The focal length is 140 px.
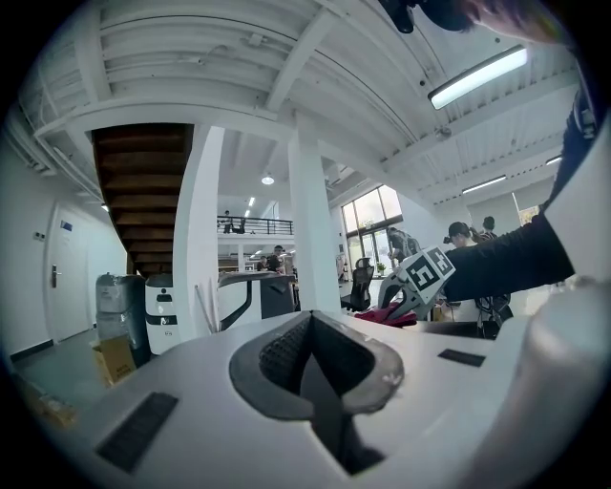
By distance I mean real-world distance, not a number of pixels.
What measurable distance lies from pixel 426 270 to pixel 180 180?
7.001 feet

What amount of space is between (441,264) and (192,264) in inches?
49.25

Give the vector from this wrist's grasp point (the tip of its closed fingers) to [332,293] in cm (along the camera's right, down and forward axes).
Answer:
(16.3, 32.4, 87.5)

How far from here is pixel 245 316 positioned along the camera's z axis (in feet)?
3.489

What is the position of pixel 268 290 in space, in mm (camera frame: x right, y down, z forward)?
(-347, 435, 1192)

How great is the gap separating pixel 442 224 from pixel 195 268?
602.6 centimetres

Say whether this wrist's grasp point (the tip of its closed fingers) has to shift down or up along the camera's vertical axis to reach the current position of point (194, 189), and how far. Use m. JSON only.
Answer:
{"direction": "up", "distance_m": 0.415}

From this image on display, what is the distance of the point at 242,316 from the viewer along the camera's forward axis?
1.052m

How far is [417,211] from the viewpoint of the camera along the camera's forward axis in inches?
174.56

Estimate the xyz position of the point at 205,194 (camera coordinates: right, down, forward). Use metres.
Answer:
(-1.140, -0.516, 1.360)

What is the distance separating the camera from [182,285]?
0.697 meters

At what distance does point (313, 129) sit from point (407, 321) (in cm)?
166.8

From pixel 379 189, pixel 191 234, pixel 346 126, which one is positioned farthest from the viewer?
pixel 379 189

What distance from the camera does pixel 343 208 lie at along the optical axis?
745.6 cm

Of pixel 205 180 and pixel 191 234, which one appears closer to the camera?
pixel 191 234

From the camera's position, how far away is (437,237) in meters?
3.890

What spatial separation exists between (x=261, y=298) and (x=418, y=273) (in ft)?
3.898

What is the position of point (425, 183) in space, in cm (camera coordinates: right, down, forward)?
(271.9, -133.2, 269.8)

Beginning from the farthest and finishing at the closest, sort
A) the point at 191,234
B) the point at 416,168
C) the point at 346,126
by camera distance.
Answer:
1. the point at 416,168
2. the point at 346,126
3. the point at 191,234

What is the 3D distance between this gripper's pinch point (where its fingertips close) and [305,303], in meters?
1.019

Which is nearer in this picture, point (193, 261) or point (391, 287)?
point (391, 287)

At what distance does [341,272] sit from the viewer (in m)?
6.719

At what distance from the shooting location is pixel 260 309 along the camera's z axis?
112.4 cm

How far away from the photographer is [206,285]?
4.458ft

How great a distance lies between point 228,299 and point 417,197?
13.780 feet

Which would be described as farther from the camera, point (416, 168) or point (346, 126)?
point (416, 168)

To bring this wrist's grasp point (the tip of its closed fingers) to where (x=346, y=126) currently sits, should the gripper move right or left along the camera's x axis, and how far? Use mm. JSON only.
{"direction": "right", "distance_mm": 434}
